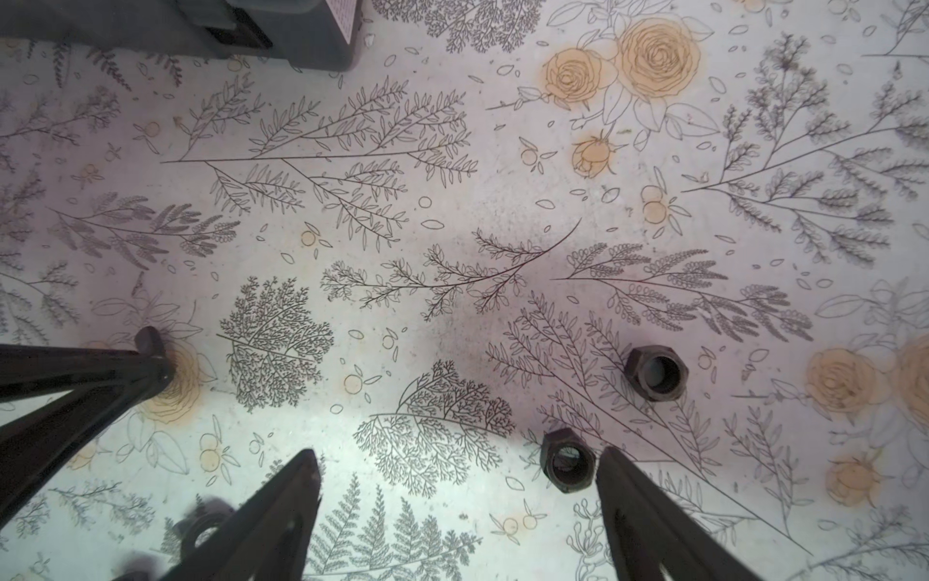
**Write the position of the black hex nut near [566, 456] relative to the camera as x, y, z, in meters, using the axes x right, y down, z forward.**
(0.049, 0.075, 0.149)

